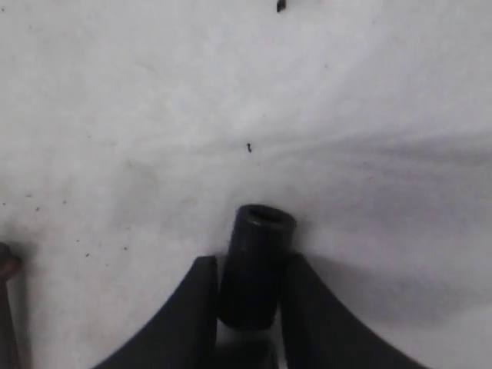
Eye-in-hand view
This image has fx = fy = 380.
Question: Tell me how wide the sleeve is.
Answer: I'd estimate 16 mm.

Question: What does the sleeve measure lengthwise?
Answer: Roughly 36 mm at its longest.

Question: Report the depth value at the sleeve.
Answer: 104 mm or so.

